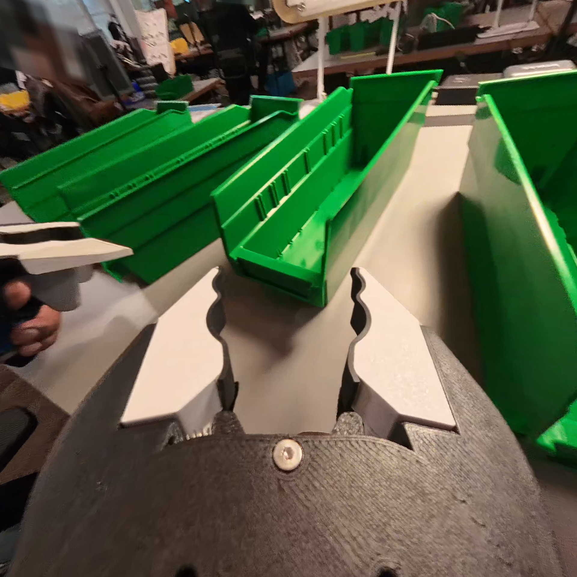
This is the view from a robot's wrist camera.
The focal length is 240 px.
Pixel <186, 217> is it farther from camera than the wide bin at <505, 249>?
yes
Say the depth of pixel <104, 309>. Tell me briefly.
Around 28.0cm.
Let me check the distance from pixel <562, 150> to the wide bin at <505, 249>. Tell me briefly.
About 19.6cm apart.
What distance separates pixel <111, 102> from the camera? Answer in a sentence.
It's 172.6cm away.
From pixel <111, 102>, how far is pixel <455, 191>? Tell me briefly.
About 237.6cm, straight-line.
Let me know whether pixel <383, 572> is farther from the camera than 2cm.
yes
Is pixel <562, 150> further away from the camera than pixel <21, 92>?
no
